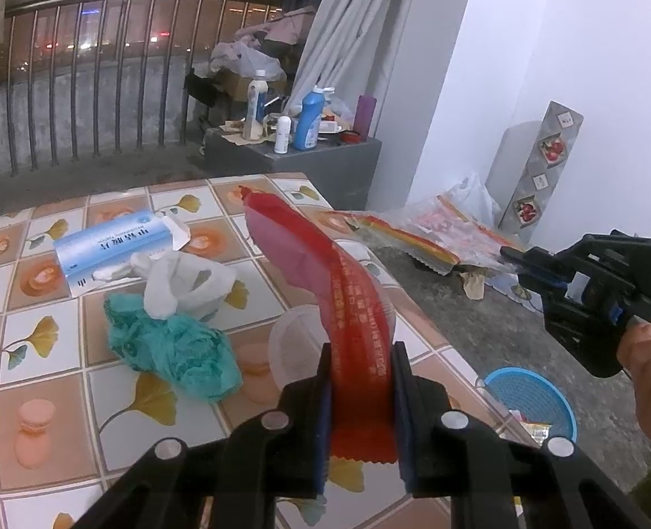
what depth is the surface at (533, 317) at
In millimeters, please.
1161 millimeters
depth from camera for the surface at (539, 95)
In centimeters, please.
122 centimeters
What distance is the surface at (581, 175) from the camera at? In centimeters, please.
113 centimeters
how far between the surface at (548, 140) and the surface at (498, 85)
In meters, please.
0.32 meters
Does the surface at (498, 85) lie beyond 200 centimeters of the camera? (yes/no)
no
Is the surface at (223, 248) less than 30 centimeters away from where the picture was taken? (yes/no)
no
